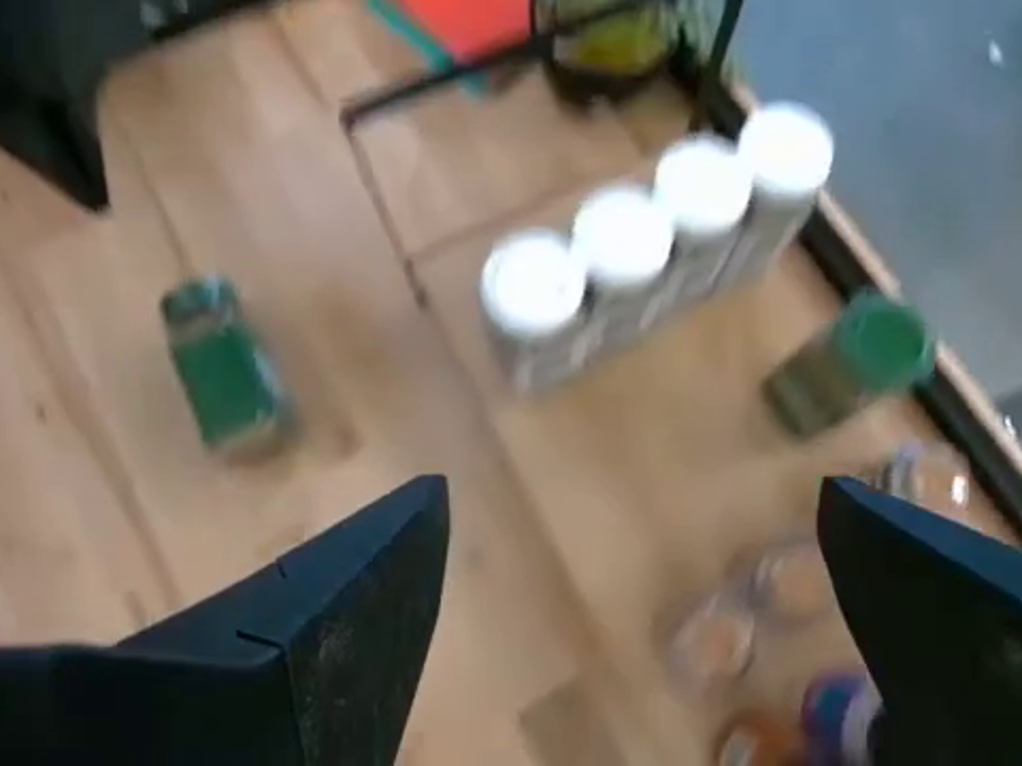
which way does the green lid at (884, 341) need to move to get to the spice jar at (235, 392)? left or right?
left
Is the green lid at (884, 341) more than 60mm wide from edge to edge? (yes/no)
no
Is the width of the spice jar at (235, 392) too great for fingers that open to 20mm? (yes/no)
yes
